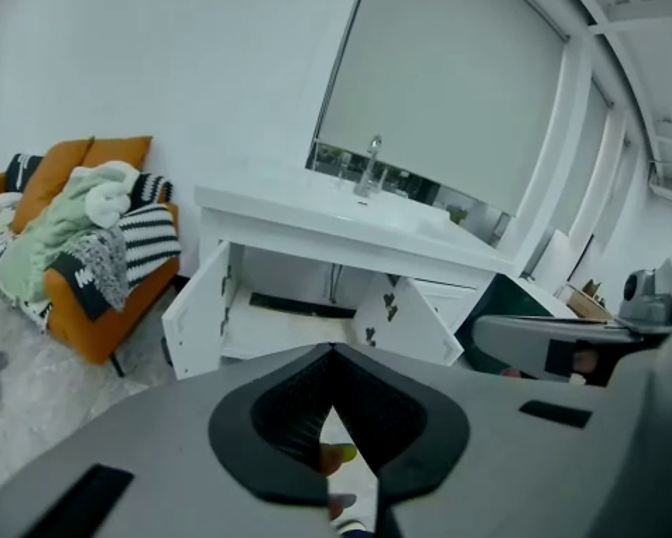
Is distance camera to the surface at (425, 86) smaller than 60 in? yes
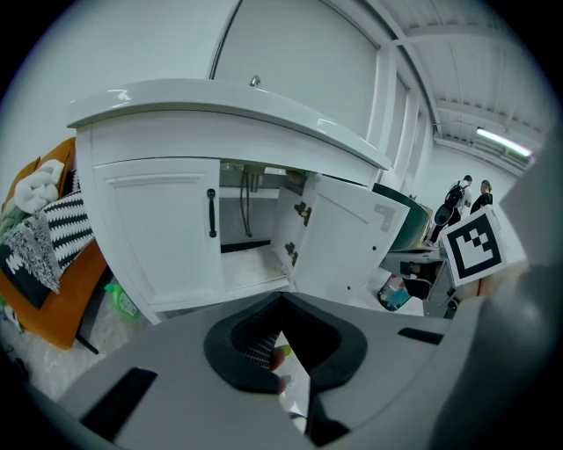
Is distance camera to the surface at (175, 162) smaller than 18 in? yes
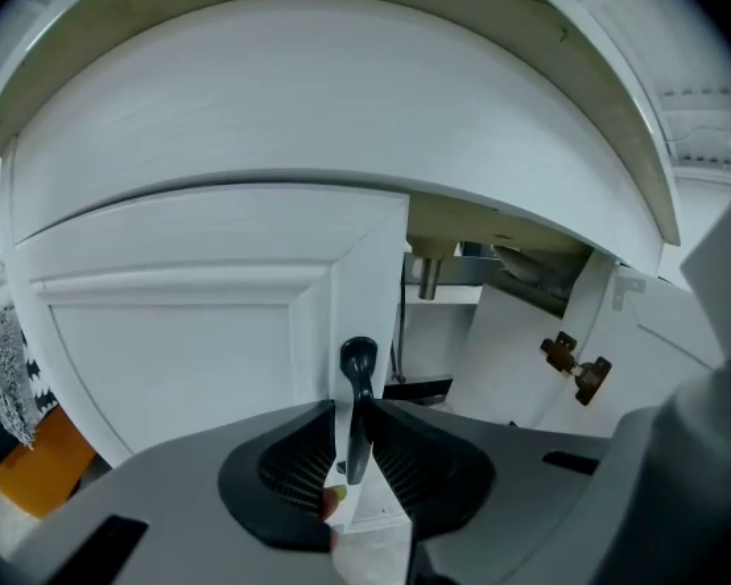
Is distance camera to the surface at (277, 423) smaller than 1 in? no
